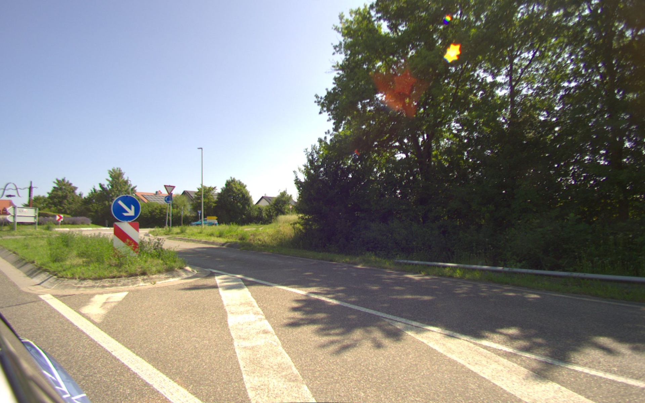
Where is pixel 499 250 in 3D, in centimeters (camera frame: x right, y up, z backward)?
(597, -160, -1102)

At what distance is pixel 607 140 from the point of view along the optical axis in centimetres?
1024

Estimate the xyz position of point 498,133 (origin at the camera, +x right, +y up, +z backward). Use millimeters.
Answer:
(6971, 2513, -12884)

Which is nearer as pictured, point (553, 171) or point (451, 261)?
point (451, 261)

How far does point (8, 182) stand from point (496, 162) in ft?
146

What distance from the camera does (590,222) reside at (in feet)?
31.3

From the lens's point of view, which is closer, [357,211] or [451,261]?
[451,261]

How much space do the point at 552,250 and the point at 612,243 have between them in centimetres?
146

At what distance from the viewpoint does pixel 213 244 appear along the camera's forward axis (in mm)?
15378

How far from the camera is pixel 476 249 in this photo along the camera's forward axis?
37.4ft

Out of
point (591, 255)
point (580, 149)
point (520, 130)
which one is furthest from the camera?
point (520, 130)

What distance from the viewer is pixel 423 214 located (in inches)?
623

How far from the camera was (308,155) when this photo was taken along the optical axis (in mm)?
18355

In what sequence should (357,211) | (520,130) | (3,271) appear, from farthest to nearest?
1. (357,211)
2. (520,130)
3. (3,271)

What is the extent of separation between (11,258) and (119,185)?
57.0 metres

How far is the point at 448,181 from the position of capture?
1549cm

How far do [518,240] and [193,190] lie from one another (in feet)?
195

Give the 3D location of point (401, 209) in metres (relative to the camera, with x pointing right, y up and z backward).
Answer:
(3.81, -0.40, -15.15)

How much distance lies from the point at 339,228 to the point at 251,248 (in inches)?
200

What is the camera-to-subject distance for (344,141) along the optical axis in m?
16.8

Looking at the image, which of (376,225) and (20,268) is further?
(376,225)

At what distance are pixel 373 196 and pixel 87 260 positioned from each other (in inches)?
462

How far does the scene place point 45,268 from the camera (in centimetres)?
719
